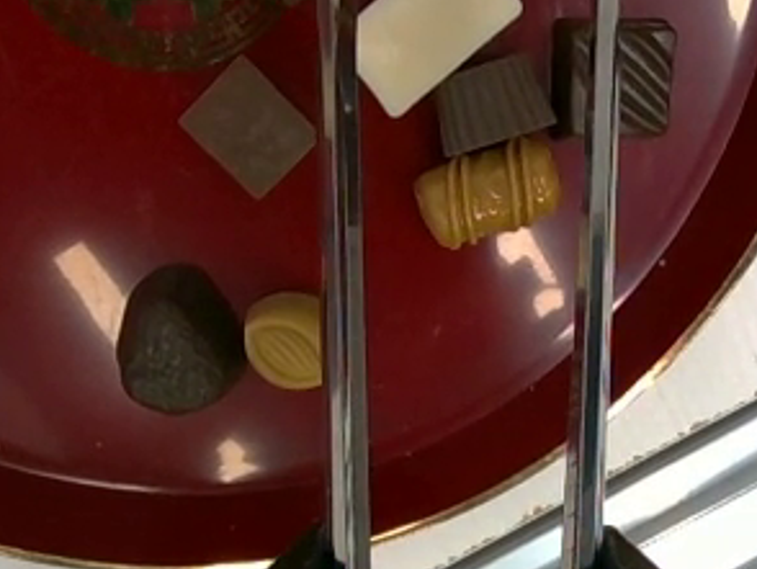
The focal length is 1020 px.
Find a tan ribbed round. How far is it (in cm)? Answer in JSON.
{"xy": [284, 323], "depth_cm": 23.6}
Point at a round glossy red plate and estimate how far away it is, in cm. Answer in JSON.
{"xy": [27, 168], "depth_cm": 23.1}
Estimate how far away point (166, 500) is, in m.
0.262
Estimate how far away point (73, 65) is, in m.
0.224
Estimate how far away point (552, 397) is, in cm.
25.3
